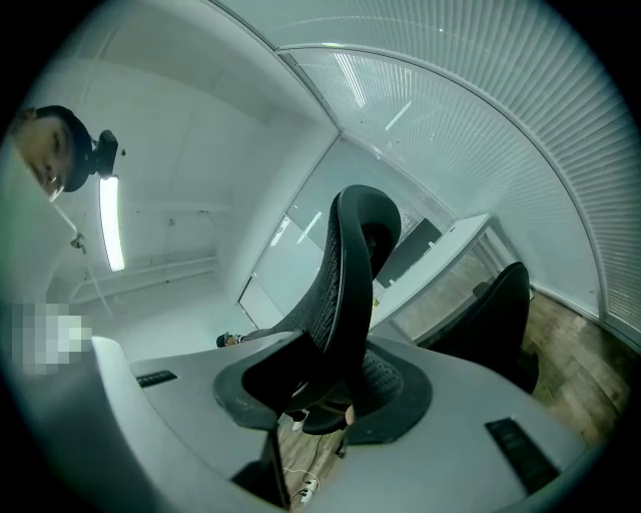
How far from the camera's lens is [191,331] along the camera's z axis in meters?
2.13

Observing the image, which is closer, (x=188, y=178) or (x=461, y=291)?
(x=461, y=291)

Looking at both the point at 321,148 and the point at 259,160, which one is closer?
the point at 321,148

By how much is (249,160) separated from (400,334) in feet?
11.52

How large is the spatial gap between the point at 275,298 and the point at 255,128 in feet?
9.88

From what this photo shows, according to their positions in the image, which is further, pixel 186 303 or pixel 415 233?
pixel 186 303

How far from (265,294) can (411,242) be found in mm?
2364

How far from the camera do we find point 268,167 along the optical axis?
2.16 m

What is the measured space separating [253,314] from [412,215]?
10.363 feet

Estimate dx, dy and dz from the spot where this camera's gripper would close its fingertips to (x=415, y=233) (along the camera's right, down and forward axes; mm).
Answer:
(952, -270, 1276)

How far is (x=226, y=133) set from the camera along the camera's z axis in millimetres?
1837

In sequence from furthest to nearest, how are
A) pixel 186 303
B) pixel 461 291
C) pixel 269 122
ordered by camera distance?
pixel 186 303
pixel 269 122
pixel 461 291

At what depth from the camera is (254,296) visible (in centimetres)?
271.6

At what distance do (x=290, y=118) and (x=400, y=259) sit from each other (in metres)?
2.58

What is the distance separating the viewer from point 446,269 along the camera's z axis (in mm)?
825

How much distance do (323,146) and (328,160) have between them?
222 mm

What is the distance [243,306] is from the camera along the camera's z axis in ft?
9.72

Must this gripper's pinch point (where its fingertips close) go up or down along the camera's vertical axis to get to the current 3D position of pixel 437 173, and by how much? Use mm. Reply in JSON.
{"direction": "up", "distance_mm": 671}

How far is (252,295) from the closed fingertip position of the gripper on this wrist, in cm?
303.6

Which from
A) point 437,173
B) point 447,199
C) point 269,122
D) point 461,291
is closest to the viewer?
point 437,173

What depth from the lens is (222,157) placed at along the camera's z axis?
2.07 m

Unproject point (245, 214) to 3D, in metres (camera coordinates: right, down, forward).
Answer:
(-1.357, -0.724, 2.492)

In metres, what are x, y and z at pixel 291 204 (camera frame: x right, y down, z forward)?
(-0.425, -0.720, 2.071)

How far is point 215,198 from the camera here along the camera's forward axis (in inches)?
96.36

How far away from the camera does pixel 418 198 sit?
1334 millimetres

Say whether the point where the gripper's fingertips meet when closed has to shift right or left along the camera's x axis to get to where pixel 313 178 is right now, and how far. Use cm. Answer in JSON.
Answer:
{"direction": "left", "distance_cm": 9.6}

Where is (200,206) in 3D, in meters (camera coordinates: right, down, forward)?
(-2.193, -0.880, 2.245)
